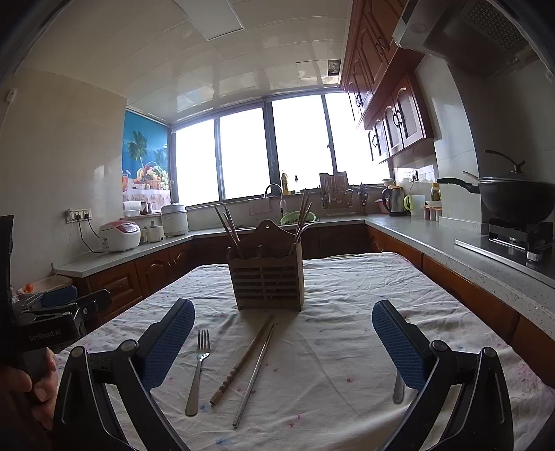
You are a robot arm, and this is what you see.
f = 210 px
distance camera to the point at <194, 182> (mm): 2503
farther from lens, the point at <186, 377> or the point at <150, 317>: point at <150, 317>
measured distance the point at <194, 182> to the point at <203, 132> (mm): 680
the point at <316, 174> depth estimate (mm): 2239
depth of the point at <203, 132> (mm): 2381
farther item, the point at <336, 333> vs the point at <285, 276>: point at <285, 276>
